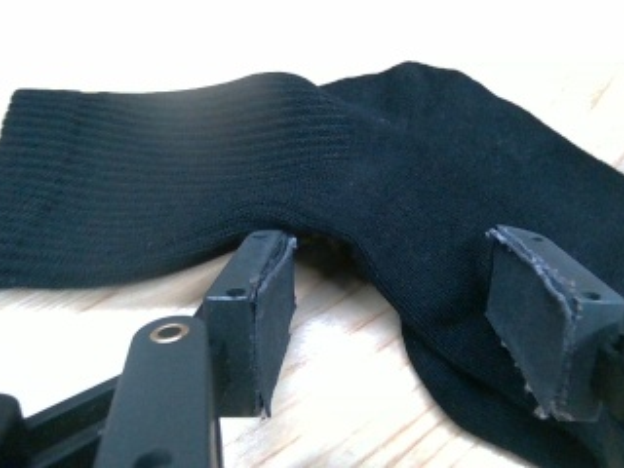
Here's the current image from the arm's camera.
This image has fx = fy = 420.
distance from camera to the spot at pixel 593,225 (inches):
4.0
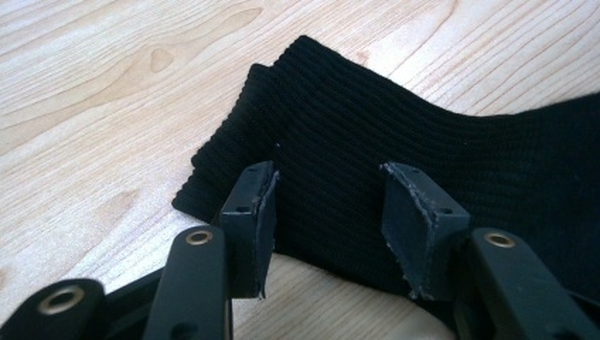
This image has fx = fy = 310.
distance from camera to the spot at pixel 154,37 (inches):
6.1
